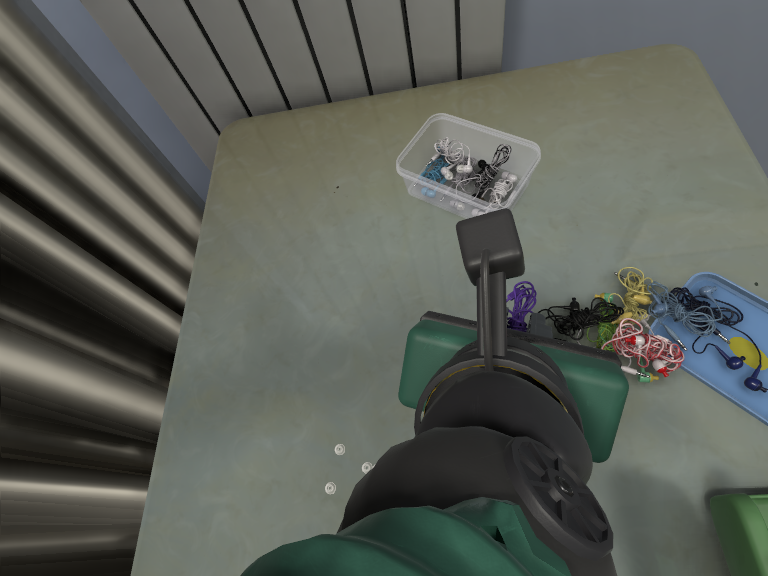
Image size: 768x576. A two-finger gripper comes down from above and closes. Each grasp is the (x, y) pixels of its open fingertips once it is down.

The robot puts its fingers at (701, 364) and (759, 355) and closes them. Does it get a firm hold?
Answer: Yes

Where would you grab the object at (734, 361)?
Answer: [[707, 365], [724, 342]]

